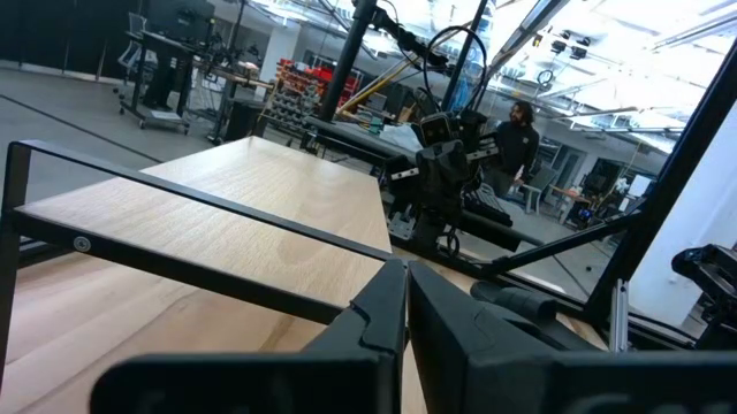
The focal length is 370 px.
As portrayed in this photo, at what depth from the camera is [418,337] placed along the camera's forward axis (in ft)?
0.289

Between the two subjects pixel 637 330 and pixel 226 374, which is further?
pixel 637 330

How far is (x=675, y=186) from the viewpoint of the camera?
62.9 cm

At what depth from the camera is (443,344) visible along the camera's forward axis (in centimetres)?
7.0

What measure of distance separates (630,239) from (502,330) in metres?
0.773

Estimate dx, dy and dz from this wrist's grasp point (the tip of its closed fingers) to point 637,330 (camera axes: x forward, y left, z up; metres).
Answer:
(0.638, -0.527, -0.223)

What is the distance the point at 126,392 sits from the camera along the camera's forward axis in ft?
0.116

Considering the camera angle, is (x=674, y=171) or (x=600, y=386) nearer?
(x=600, y=386)

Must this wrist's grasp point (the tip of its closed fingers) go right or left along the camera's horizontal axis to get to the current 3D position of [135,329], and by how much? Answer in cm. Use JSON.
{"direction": "left", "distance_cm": 19.2}

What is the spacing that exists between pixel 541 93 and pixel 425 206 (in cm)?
421.1

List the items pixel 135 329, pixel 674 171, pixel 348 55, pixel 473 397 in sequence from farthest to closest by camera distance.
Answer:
pixel 348 55, pixel 674 171, pixel 135 329, pixel 473 397

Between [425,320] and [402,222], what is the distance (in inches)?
27.37

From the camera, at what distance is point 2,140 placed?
7.271ft

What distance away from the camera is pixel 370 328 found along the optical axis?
0.065 m

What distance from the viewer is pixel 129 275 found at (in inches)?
13.05

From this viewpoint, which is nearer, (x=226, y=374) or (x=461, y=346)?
(x=226, y=374)

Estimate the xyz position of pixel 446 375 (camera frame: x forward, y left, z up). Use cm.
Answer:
(6.9, -1.4, -3.0)

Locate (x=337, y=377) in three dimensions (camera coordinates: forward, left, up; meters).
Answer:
(0.035, 0.003, -0.016)

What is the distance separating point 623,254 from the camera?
700 mm

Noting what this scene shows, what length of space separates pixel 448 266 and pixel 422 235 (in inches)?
3.52

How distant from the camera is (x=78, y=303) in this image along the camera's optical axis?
287 millimetres

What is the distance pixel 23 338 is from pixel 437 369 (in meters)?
0.305

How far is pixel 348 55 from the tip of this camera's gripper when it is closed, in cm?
108.1

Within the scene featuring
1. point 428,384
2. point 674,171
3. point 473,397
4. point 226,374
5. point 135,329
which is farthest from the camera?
point 674,171

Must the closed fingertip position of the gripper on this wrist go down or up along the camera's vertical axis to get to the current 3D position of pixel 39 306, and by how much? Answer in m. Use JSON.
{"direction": "down", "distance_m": 0.051}

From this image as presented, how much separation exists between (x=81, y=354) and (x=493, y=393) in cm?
30.3

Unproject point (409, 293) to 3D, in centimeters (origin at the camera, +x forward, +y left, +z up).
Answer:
(9.1, -0.9, -2.0)
